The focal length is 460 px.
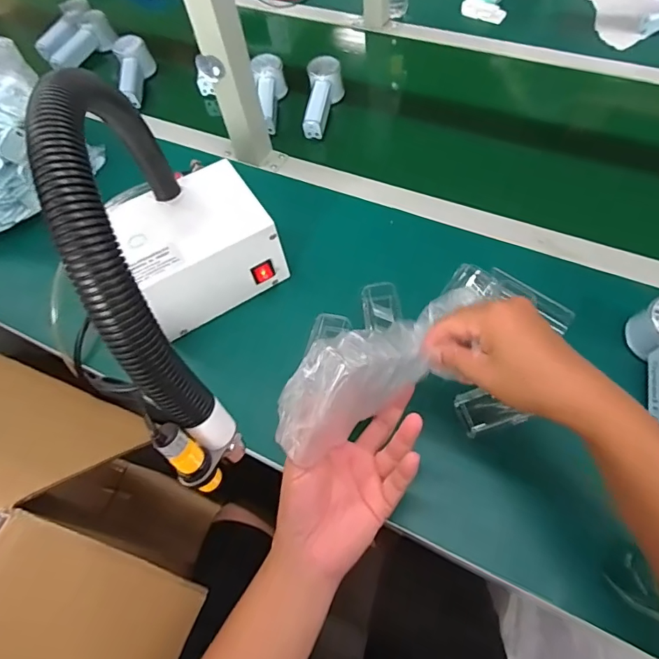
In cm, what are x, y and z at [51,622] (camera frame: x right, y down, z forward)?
(-19.5, 20.1, 37.8)

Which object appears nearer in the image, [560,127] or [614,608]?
[614,608]

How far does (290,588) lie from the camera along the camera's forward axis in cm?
38.2

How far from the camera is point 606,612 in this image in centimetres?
38.9

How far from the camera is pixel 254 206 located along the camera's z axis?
0.484 m

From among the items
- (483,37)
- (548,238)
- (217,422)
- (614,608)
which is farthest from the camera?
(483,37)

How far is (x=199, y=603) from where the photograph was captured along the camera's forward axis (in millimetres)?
452

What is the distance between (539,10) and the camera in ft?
2.855

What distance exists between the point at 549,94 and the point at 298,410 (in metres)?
1.006

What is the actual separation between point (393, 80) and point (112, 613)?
105.4 centimetres

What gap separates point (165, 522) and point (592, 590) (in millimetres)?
538

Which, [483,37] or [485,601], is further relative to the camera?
[483,37]

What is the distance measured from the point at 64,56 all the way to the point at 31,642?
0.931 metres

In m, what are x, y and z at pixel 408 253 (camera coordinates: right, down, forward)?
(0.109, -0.108, 0.609)

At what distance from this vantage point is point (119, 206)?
1.645ft

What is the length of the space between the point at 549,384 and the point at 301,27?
1.178 metres

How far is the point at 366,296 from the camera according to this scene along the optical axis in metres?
0.512

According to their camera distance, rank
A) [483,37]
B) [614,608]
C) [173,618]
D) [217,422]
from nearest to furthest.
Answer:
[217,422], [614,608], [173,618], [483,37]

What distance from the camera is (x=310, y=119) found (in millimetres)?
679

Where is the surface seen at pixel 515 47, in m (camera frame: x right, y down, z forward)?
(0.395, -0.601, 0.862)

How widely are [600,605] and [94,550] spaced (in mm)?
402

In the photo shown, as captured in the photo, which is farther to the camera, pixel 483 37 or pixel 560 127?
pixel 560 127

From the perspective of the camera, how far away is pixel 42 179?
0.763 feet
